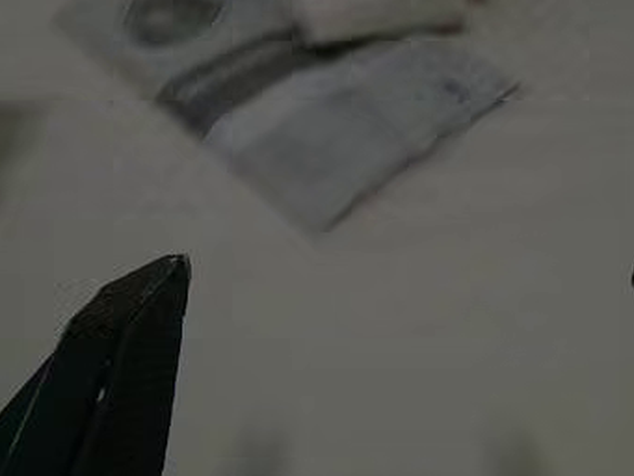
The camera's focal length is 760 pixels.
What's the depth of pixel (45, 166) in this frame? Roughly is fine. -> Maybe 32 cm.
What's the depth of pixel (577, 71) in this frame? Roughly is fine. -> Maybe 38 cm.
What's the depth of pixel (406, 49) in this frame? Roughly is fine. -> Maybe 39 cm.
What's the depth of pixel (147, 157) in this frame? Roughly is fine. -> Maybe 33 cm.
What's the depth of pixel (101, 43) in this frame? Roughly is fine. -> Maybe 38 cm.
